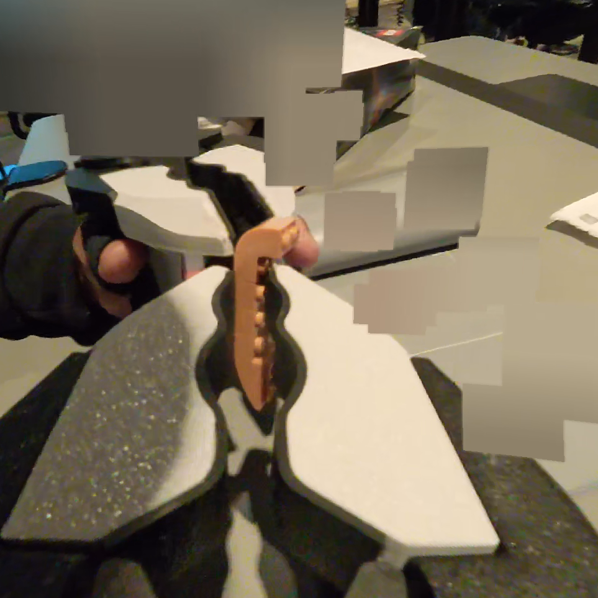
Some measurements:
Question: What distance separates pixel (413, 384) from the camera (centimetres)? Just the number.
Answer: 9.1

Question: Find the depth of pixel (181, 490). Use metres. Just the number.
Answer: 0.068

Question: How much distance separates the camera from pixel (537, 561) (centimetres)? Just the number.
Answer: 6.5

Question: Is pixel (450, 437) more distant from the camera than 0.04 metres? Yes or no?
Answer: yes

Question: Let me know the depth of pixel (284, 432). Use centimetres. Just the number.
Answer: 7.9

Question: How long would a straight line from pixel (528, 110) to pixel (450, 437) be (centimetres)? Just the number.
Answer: 60.7

